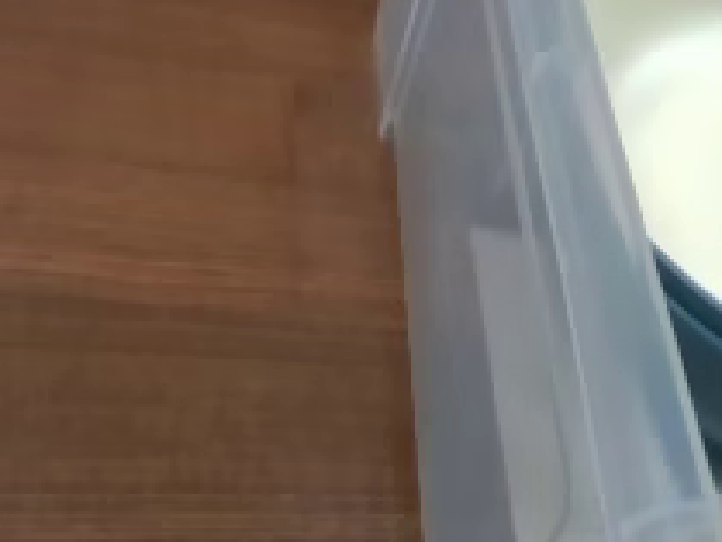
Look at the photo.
1. For this image, determine the depth of the surface at 250,329. (Unit: centimetres) Use a full sentence.
The surface at 250,329 appears at a camera distance of 29.4 cm.
2. Next: the surface at 419,391 or the surface at 350,122, which is closer to the camera? Use a full sentence.
Measured from the camera, the closer of the surface at 419,391 and the surface at 350,122 is the surface at 419,391.
3. Q: distance between the surface at 371,474 and the surface at 350,122? (Unit: centimetres) Use a full sentence.
The segment joining the surface at 371,474 and the surface at 350,122 has a length of 13.4 cm.
4. Give me the range from the camera to the surface at 371,474. (Unit: centimetres) Use a full sentence.
The surface at 371,474 sits 27.2 cm from the camera.
5. The surface at 661,108 is how far from the camera? (Unit: centimetres) Use a full sentence.
From the viewpoint of this photo, the surface at 661,108 is 34.2 cm away.
